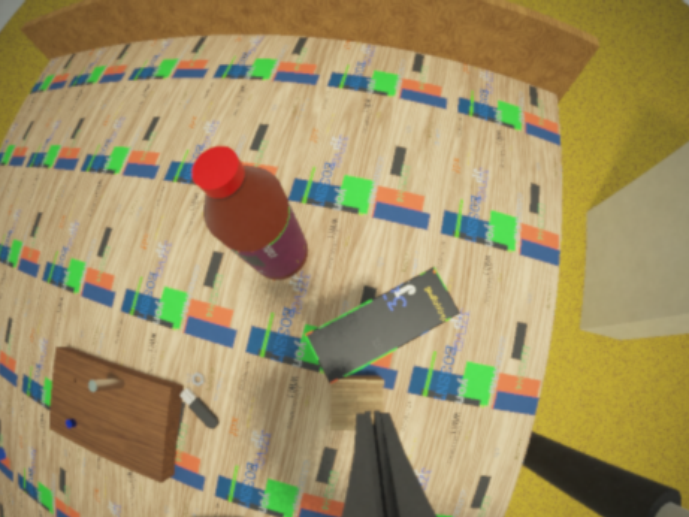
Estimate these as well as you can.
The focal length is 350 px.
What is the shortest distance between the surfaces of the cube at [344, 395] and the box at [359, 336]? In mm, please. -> 10
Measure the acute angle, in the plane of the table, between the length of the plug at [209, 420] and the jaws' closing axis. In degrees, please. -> 43
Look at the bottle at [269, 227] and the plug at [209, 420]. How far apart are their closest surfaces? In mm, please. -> 148
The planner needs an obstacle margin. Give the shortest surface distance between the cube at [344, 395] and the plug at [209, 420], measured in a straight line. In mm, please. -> 122
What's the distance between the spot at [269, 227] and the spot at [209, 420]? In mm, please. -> 222
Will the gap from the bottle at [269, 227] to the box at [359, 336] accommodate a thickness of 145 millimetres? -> no
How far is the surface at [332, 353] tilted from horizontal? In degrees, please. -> 0
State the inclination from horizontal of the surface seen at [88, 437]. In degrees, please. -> 0
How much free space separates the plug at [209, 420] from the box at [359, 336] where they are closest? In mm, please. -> 146
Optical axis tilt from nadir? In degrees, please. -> 15
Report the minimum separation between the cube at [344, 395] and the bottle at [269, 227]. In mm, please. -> 111
